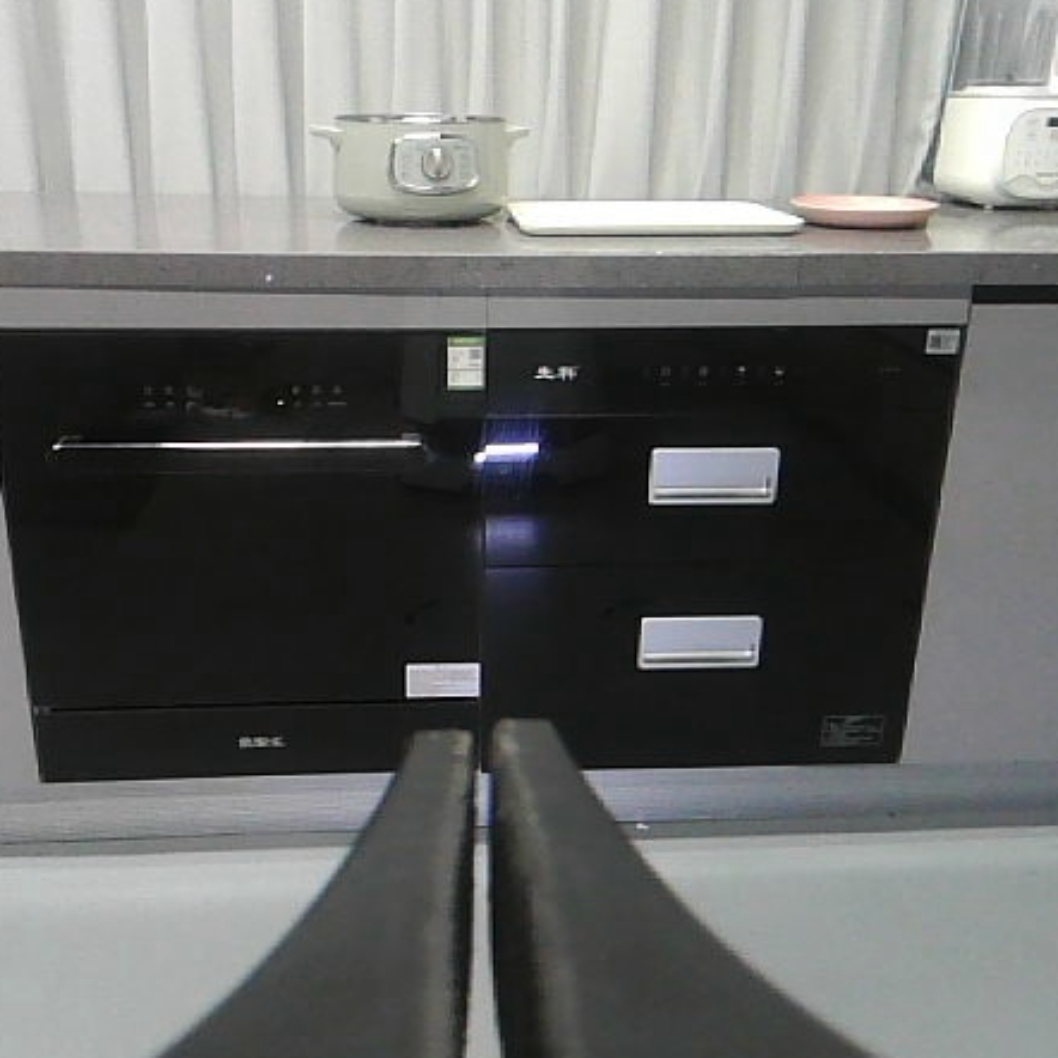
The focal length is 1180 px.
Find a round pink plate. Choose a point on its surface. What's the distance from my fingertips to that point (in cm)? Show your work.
Where the fingertips would meet: pixel (474, 803), depth ≈ 12.0 cm
Round pink plate: pixel (865, 211), depth ≈ 159.8 cm
Ahead = object depth − fingertip depth = 159.8 − 12.0 = 147.8 cm
Right of the fingertips ≈ 52.7 cm
Down from the fingertips ≈ -42.8 cm
Straight-line distance = √(ahead² + right² + down²) = √(147.8² + 52.7² + (-42.8)²) = 162.6 cm
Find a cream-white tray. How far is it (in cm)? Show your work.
Position in the image: (657, 216)
Opposite edges: (508, 219), (803, 219)
Apparent size = 803 − 508 = 295 px
Actual size ≈ 39.5 cm
Depth = focal length × actual size / apparent size = 1180 × 39.5 / 295 = 158.0 cm
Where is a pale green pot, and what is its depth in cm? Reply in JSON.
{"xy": [422, 168], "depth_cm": 154.8}
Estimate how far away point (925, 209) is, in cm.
162.1
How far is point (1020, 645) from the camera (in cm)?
162.6
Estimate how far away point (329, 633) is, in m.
1.547
